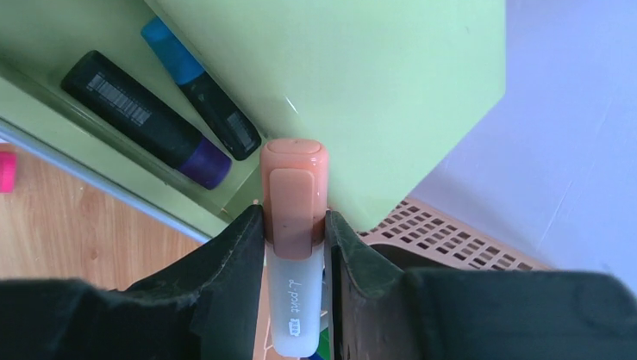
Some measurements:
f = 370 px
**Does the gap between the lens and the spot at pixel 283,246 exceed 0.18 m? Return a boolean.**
False

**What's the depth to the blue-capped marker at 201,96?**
Roughly 0.209 m.

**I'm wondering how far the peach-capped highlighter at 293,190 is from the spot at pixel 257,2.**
Looks like 0.061 m.

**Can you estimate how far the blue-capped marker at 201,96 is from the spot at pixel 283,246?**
Around 0.116 m.

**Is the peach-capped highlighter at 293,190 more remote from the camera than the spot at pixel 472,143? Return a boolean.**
False

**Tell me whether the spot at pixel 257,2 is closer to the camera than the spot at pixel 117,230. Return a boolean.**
True

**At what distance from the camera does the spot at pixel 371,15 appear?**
About 0.145 m from the camera.

